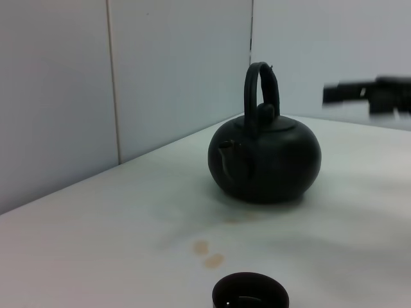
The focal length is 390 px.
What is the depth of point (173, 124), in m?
0.670
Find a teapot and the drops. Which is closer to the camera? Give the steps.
Teapot: pixel (264, 157), depth ~ 39.8 cm
Drops: pixel (212, 260), depth ~ 35.0 cm
Compare the depths: 35.0 < 39.8
Closer: drops
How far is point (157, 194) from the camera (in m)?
0.481
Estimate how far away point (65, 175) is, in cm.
50.9
